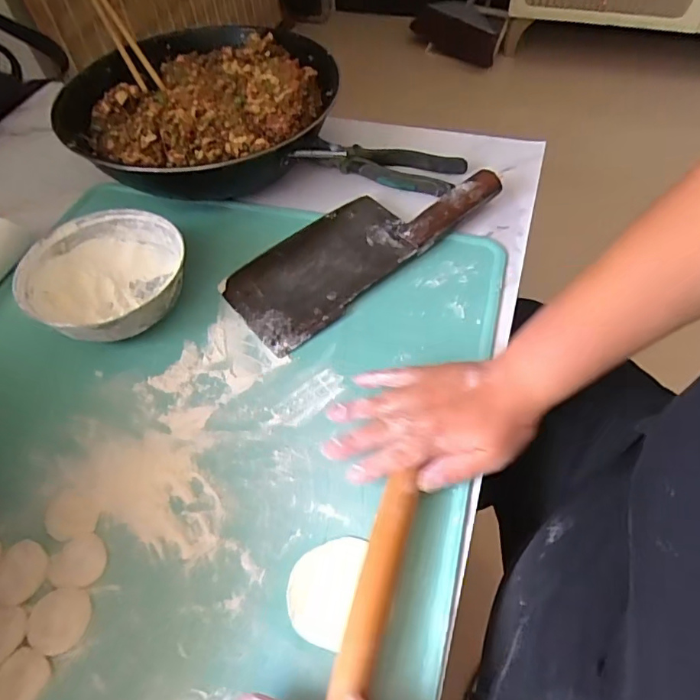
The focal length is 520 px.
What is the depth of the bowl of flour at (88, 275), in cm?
48.6
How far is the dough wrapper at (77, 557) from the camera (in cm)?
36.5
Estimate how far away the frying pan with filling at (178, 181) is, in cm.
60.5
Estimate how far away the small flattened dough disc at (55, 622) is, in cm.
34.0
